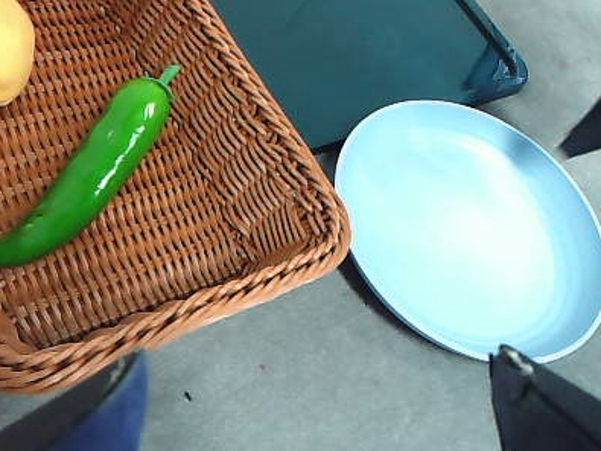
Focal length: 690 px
The pepper at (125, 131) sideways from the fingers: how far? Reply in plain English.

Estimate: 105 mm to the left.

Determine whether the wicker basket at (230, 215) is within 200 mm of the end-effector fingertips. True or false?

false

the depth at the pepper at (125, 131)? Reply in plain English.

Depth: 366 mm.

